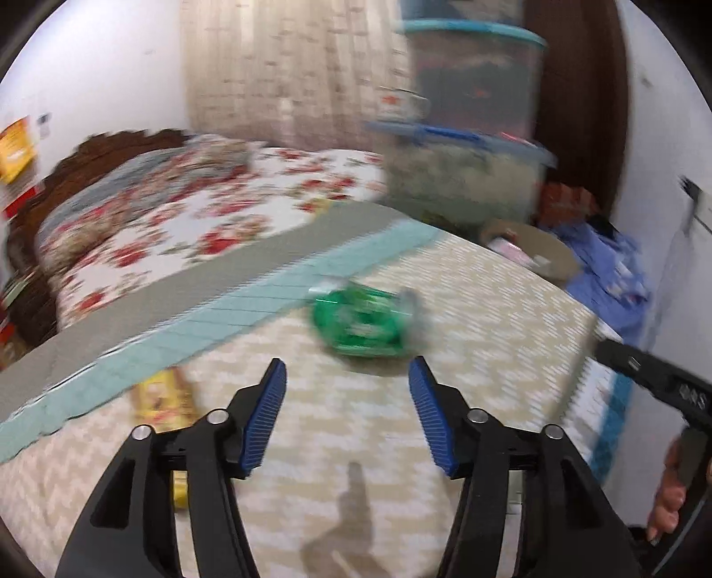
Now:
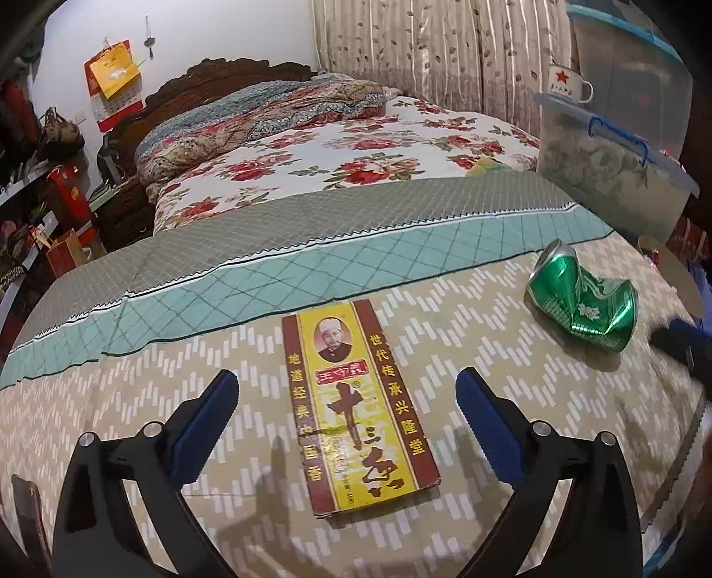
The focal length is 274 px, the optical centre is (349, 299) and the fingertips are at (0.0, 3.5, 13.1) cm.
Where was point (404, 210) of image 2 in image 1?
[230, 279]
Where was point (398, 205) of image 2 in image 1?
[228, 274]
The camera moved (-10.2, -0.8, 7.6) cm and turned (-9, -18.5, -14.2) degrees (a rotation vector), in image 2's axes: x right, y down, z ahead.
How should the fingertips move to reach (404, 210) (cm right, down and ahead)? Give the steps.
Same point in image 1: (230, 279)
Lens distortion: too large to triangulate
Depth ≈ 32.6 cm
Right of the camera ≈ 6.8 cm
Down from the camera ≈ -11.1 cm
From the fingertips = (right, down, depth) - fingertips = (6.8, -11.1, 32.6) - (0.0, 3.5, 13.1) = (6.8, -14.6, 19.5) cm
Between the fingers? no
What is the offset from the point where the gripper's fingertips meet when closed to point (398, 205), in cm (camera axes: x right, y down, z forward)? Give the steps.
Same point in image 1: (228, 274)
Lens distortion: too large to triangulate
Depth ≈ 33.8 cm
Right of the camera ≈ 6.3 cm
Down from the camera ≈ -12.2 cm
From the fingertips = (right, down, depth) - fingertips = (6.3, -12.2, 33.8) - (0.0, 3.5, 13.1) = (6.3, -15.7, 20.7) cm
Between the fingers? no
